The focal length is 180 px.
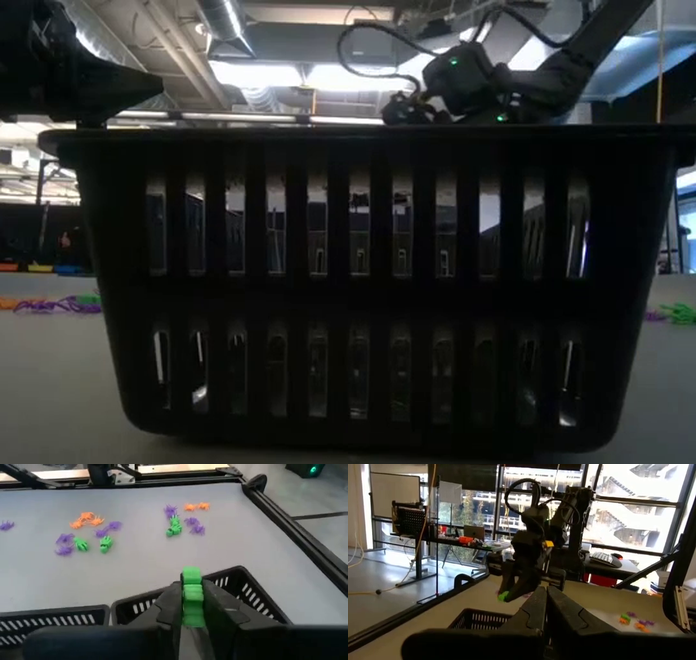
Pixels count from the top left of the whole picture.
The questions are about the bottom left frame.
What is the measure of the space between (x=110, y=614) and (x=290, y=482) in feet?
10.183

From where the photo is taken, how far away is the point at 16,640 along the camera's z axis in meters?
0.187

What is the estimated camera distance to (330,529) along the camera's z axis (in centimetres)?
175.7

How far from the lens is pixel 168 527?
35.1 centimetres

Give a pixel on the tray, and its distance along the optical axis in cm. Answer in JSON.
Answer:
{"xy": [245, 590], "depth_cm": 21.0}

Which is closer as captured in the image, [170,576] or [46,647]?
[46,647]

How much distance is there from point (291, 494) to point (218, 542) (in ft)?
8.301

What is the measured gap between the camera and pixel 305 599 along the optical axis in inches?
9.45

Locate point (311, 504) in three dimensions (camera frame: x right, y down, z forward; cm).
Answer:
(163.1, -67.9, 207.6)

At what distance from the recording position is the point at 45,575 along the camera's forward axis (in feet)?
0.872

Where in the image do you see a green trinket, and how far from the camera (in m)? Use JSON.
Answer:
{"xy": [191, 597], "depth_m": 0.096}

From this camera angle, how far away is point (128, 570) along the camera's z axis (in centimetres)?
27.5

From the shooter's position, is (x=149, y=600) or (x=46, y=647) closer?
(x=46, y=647)

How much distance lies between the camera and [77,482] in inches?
17.88

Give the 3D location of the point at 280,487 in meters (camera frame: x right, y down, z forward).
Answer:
(1.441, -1.003, 2.371)

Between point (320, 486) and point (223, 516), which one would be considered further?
point (320, 486)

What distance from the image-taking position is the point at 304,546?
297 millimetres

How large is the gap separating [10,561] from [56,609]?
0.192 m

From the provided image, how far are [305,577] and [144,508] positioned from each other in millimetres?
331
